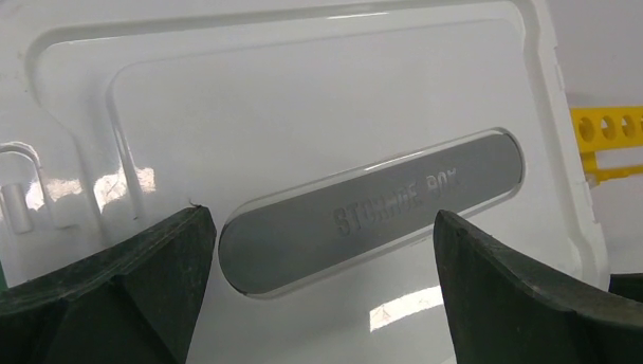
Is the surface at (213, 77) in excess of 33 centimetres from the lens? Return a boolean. false
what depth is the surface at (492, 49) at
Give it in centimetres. 24 centimetres
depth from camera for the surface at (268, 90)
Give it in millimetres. 185 millimetres
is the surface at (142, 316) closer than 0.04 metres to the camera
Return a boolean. false
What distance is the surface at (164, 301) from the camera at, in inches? 4 inches
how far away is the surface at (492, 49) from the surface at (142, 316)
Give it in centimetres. 22 centimetres
